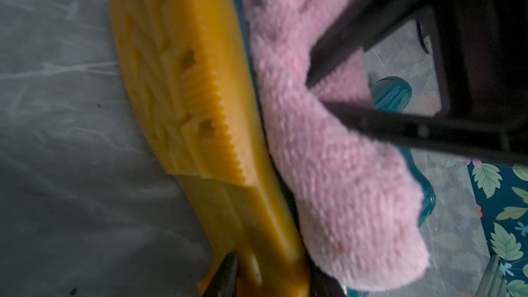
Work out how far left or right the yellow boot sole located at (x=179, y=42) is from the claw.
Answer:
27 millimeters left, approximately.
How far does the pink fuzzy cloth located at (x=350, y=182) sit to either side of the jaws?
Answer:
Roughly 23 millimeters right for the pink fuzzy cloth located at (x=350, y=182).
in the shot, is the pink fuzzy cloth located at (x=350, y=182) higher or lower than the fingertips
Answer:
The pink fuzzy cloth located at (x=350, y=182) is higher in the shot.
